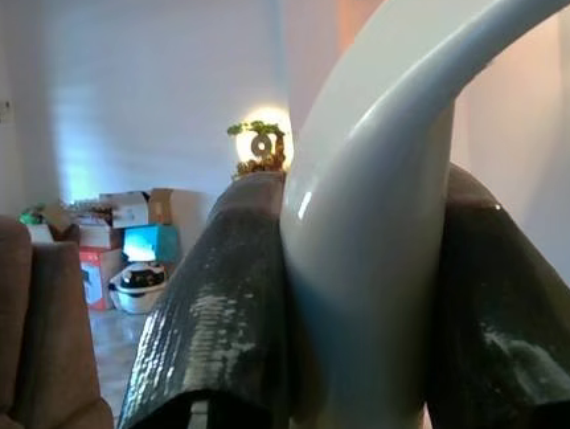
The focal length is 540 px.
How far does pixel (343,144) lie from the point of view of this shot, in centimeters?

about 6.0 cm

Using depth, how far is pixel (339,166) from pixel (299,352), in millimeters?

about 27 mm

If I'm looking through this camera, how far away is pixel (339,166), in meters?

about 0.060 m

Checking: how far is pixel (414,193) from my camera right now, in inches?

about 2.4 in

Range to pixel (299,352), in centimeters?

about 7.2 cm

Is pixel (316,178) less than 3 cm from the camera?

nope

